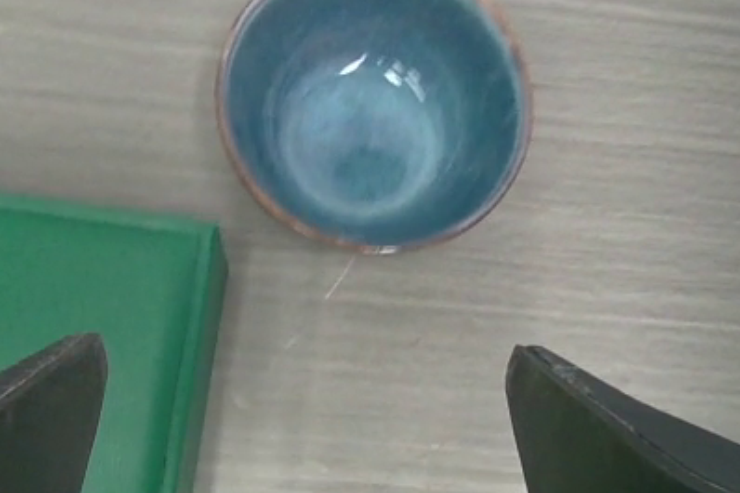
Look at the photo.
fingertip-to-teal bowl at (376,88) distance = 10.2 in
